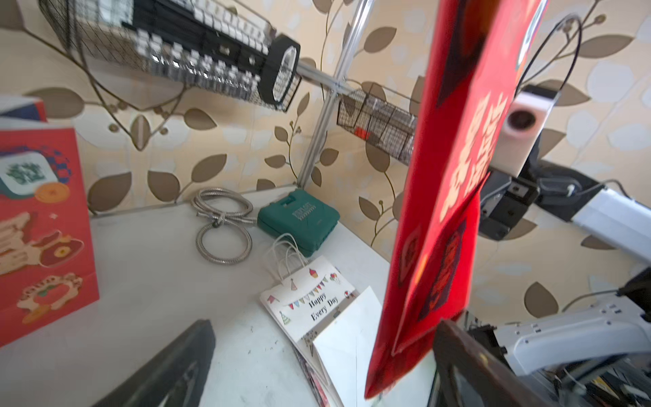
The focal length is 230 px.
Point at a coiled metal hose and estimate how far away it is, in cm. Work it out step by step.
Position in the image: (222, 218)
Edges: (202, 228), (256, 222)
Span in the image = sqrt((256 - 202)**2 + (228 - 222)**2) = 54 px
Physical span ~ 13.5 cm
Depth = focal length * physical span / span in the image = 230 * 13.5 / 54 = 57.5 cm
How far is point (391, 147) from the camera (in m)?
0.650
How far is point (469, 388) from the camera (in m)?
0.079
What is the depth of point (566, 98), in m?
0.540
